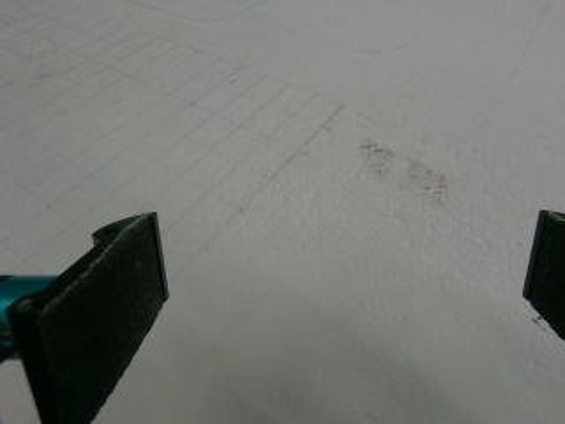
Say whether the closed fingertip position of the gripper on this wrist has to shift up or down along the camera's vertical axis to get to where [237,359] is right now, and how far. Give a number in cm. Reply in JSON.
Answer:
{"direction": "down", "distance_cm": 4.5}

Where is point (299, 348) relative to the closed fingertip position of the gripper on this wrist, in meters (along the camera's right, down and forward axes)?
(-0.009, 0.042, 0.024)

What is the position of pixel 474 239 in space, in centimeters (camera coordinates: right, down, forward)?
(8.2, 1.2, 16.0)

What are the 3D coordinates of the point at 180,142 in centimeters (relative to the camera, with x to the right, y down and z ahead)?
(-5.5, -3.8, 21.1)

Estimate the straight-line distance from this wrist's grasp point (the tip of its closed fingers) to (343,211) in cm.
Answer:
6.4

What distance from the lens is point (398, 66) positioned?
0.248 metres

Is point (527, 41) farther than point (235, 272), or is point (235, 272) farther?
point (527, 41)

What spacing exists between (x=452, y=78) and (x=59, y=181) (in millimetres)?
233

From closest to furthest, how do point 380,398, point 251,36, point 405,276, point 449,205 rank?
point 380,398, point 405,276, point 449,205, point 251,36

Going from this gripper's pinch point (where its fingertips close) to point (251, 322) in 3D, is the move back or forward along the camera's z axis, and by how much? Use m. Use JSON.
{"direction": "forward", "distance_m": 0.032}

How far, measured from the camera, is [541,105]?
21.5 centimetres

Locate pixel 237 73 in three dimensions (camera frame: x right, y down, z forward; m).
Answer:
(-0.029, -0.090, 0.251)

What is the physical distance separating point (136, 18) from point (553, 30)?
1.041ft

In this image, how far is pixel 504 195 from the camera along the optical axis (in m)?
0.175

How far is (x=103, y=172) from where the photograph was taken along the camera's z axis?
20.0 centimetres

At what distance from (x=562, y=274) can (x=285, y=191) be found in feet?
0.403

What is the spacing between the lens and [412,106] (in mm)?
220

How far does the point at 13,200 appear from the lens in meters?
0.191

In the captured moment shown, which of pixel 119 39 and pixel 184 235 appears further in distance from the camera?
pixel 119 39

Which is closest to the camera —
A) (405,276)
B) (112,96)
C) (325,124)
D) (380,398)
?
(380,398)

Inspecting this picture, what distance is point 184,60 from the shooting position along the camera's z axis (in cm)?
26.5

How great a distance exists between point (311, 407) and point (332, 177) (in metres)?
0.104

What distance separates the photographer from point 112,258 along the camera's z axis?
0.246 ft

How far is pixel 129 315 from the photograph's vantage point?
8.1 centimetres

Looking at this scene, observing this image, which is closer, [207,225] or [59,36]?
[207,225]

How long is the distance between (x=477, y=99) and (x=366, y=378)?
17.8cm

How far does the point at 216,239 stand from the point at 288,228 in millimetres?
32
